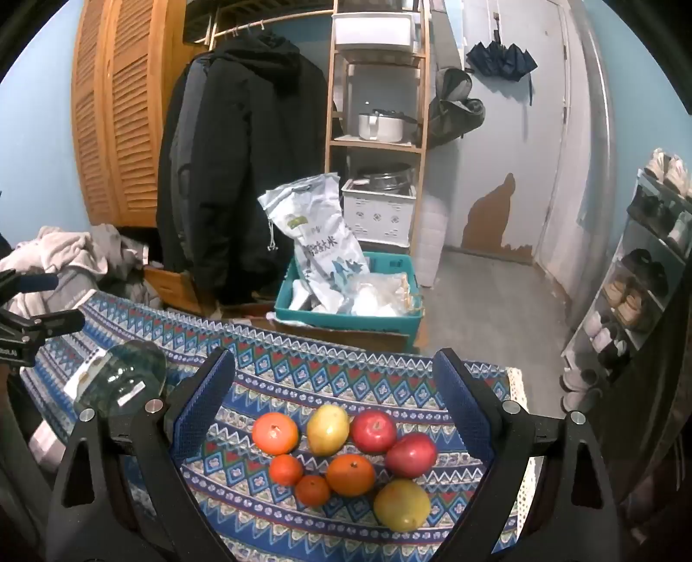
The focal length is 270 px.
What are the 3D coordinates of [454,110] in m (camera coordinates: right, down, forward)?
(0.348, -0.495, 0.606)

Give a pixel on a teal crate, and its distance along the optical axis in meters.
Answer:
[346, 320], 0.604 meters

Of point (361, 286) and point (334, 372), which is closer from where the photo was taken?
point (334, 372)

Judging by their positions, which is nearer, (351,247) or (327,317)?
(327,317)

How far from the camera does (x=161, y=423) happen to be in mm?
64

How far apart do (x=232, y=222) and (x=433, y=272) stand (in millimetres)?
940

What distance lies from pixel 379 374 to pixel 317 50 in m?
1.117

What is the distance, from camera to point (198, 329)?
0.518 meters

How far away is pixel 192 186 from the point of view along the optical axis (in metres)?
0.601

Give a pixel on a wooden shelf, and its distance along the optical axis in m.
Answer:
(376,143), 0.706 m

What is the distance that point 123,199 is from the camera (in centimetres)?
80.6

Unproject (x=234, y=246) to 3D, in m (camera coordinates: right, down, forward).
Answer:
(-0.302, -0.099, 0.762)

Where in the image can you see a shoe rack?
(639,276)

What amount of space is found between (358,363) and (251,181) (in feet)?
1.737

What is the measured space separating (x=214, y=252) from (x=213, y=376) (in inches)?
26.94

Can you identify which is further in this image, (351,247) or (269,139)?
(351,247)

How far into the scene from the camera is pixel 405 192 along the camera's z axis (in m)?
0.835

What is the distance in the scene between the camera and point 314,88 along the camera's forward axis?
2.503 feet

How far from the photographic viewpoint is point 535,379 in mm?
790

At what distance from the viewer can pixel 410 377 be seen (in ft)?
1.423
